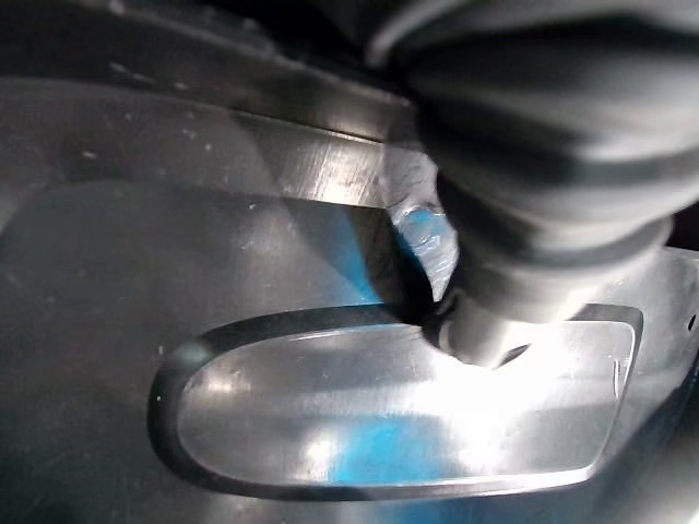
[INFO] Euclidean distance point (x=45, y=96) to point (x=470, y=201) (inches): 3.5
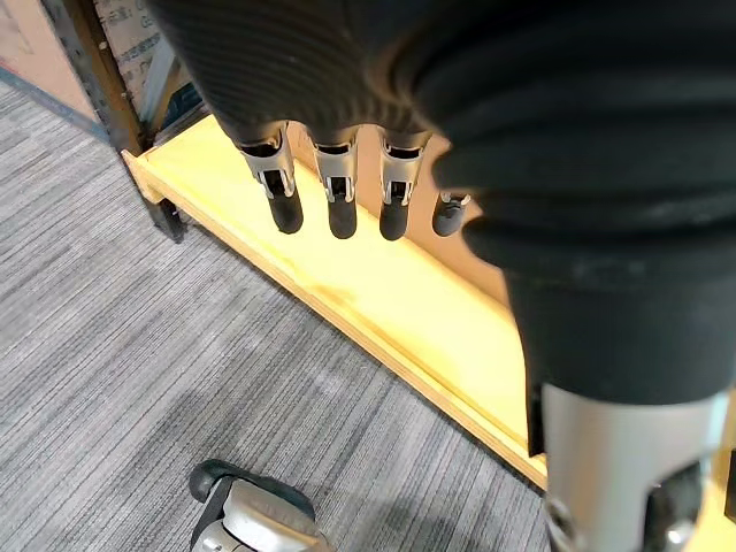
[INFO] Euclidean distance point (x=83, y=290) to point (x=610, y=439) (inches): 27.5
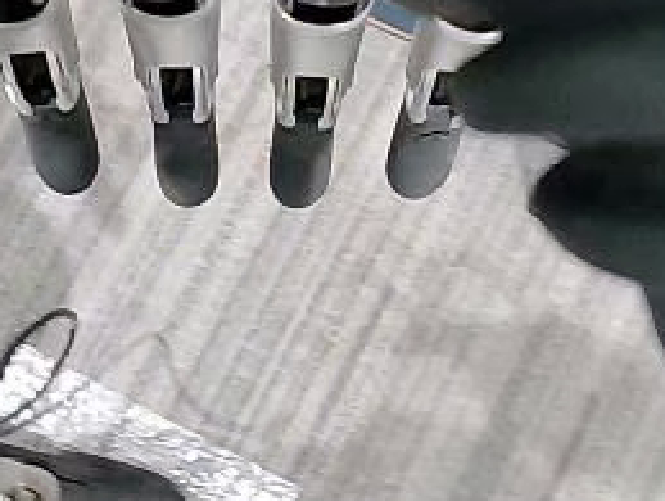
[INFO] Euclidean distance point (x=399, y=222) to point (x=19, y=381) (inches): 12.4
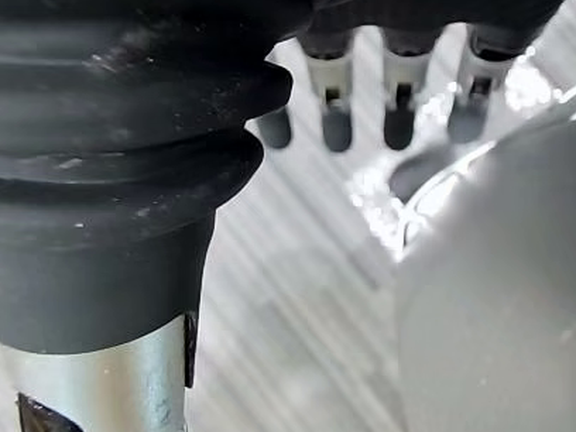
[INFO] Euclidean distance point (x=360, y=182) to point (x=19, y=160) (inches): 22.1
